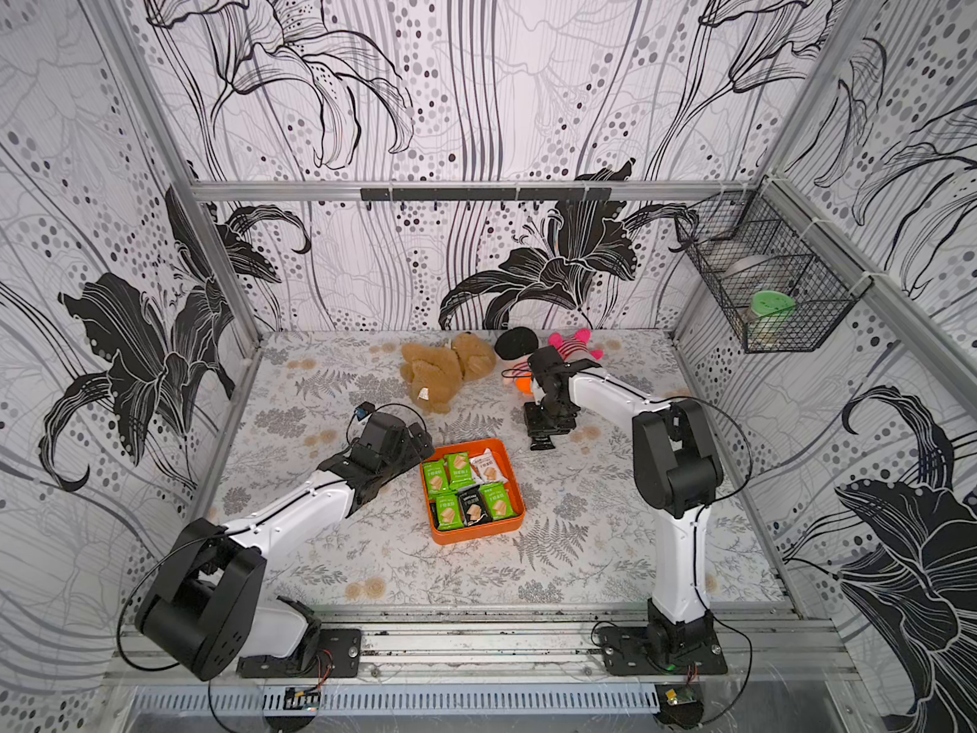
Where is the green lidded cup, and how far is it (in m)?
(767, 328), 0.833 m
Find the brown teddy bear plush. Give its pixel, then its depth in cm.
(436, 375), 101.3 cm
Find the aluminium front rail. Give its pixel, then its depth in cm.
(469, 641), 76.4 cm
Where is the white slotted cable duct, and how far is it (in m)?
(212, 700), 0.718 m
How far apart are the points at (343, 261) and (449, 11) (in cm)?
54.6
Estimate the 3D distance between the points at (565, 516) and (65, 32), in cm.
114.8
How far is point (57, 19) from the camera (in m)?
0.637
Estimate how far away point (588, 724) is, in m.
0.690
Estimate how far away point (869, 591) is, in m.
0.709
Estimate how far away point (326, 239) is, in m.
1.046
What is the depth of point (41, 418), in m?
0.620
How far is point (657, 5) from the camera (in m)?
0.723
